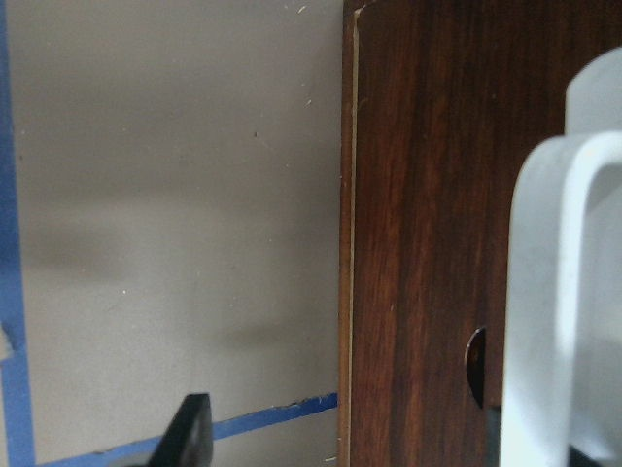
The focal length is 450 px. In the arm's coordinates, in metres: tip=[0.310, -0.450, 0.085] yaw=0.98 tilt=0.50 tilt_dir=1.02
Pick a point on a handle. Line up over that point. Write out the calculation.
Handle: at (564, 292)
Going straight down, the gripper lands at: (253, 332)
Gap right in the image ≈ 0.008 m
Gap up in the image ≈ 0.050 m
Image right, in the arm's axes = (cos(yaw), sin(yaw)) = (cos(0.98), sin(0.98)) = (0.557, 0.830)
Image up, in the arm's axes = (-sin(yaw), cos(yaw)) = (-0.830, 0.557)
Move = gap right · image right + gap up · image up = 0.008 · (0.557, 0.830) + 0.050 · (-0.830, 0.557) = (-0.037, 0.034) m
Goal = tip + move = (0.310, -0.450) + (-0.037, 0.034) = (0.273, -0.416) m
Length of the move = √((-0.037)² + 0.034²) = 0.050 m
Already lined up (within 0.02 m)? 0.050 ≥ 0.02, so no
